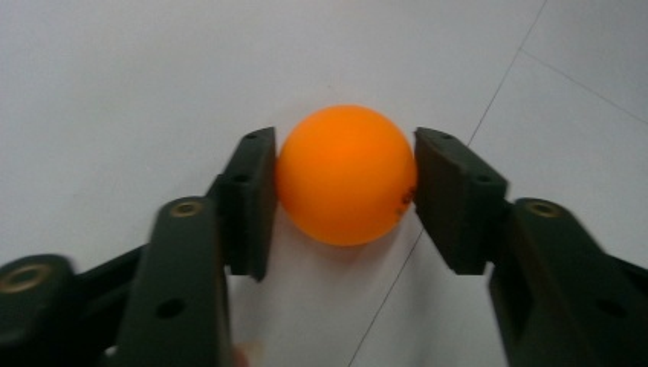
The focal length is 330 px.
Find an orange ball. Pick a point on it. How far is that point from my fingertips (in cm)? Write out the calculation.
Where the fingertips would meet: at (338, 169), depth ≈ 10.8 cm
Orange ball: at (344, 162), depth ≈ 8.3 cm
Ahead = object depth - fingertip depth = 8.3 - 10.8 = -2.5 cm
Right of the fingertips ≈ 0.0 cm
Down from the fingertips ≈ -0.1 cm
Total distance = √(ahead² + right² + down²) = √((-2.5)² + 0.0² + (-0.1)²) = 2.5 cm
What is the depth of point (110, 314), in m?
0.066
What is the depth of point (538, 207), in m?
0.075
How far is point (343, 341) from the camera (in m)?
0.099
